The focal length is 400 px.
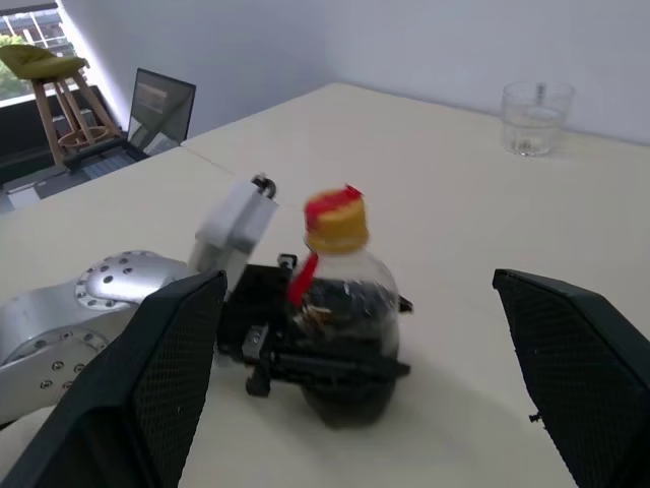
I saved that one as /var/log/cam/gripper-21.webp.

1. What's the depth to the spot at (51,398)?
22.5 centimeters.
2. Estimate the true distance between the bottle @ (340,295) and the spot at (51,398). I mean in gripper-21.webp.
17.4 centimeters.
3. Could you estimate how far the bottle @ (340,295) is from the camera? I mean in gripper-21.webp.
21.1 centimeters.
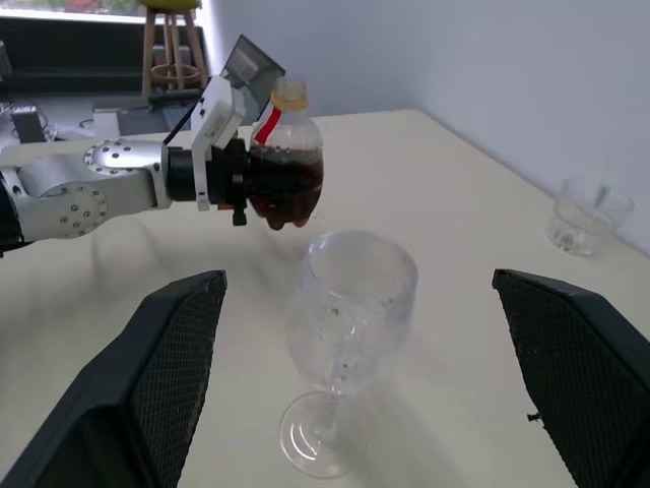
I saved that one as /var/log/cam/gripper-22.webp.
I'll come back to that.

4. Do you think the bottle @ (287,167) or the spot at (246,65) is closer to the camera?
The bottle @ (287,167).
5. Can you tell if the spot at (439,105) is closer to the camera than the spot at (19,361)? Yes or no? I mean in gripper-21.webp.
No.
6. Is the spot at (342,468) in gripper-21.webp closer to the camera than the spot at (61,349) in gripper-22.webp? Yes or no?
Yes.
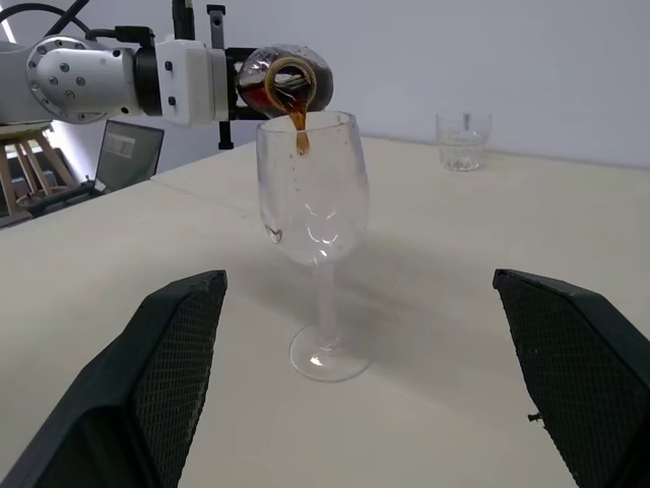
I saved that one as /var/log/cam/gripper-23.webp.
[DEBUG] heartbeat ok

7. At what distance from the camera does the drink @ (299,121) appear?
25.6 centimeters.
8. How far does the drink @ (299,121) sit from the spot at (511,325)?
19.7 centimeters.
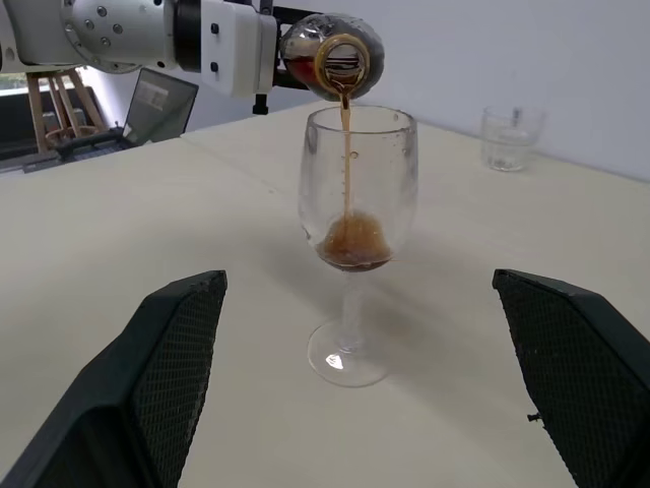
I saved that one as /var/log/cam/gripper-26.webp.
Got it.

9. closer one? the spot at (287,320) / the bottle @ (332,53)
The bottle @ (332,53).
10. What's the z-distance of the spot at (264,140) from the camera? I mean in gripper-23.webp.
23.7 centimeters.
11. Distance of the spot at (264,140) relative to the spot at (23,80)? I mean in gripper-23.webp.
18.4 centimeters.
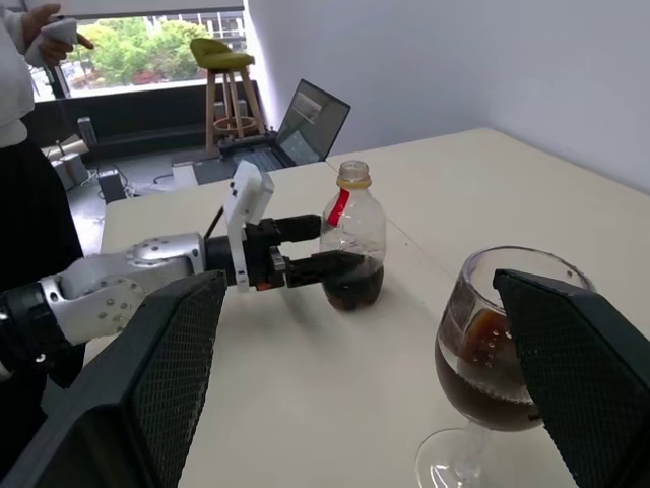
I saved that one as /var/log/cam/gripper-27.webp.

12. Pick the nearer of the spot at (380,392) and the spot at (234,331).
The spot at (380,392).
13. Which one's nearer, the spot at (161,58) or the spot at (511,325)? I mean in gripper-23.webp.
The spot at (511,325).
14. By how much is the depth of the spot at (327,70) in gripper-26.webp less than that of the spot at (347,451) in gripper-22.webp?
8.4 centimeters.
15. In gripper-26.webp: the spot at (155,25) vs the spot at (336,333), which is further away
The spot at (336,333).
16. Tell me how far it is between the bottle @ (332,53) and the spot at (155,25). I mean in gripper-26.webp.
11.6 centimeters.
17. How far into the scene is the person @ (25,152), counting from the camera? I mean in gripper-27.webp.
77.3 centimeters.
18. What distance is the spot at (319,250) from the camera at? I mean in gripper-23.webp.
25.5 centimeters.
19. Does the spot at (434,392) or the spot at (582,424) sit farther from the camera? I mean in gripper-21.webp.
The spot at (434,392).
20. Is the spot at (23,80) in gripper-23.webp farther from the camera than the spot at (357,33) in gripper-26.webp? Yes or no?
Yes.
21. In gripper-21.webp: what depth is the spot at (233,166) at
62.6 centimeters.
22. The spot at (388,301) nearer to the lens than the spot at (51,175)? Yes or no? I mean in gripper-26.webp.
Yes.
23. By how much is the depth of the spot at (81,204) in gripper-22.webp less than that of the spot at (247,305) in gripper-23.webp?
5.8 centimeters.
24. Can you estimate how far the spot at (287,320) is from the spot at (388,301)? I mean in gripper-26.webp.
9.0 centimeters.
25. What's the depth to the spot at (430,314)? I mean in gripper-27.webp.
42.7 centimeters.
